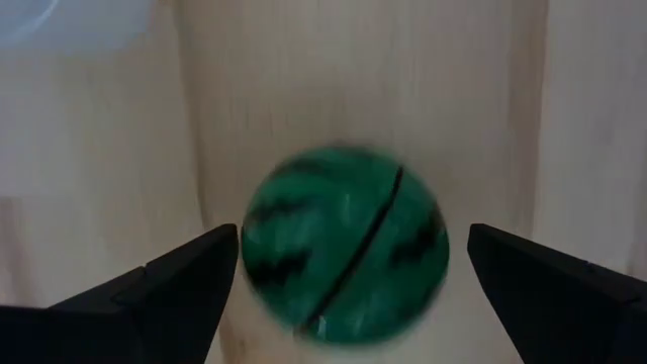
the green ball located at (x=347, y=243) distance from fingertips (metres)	0.017
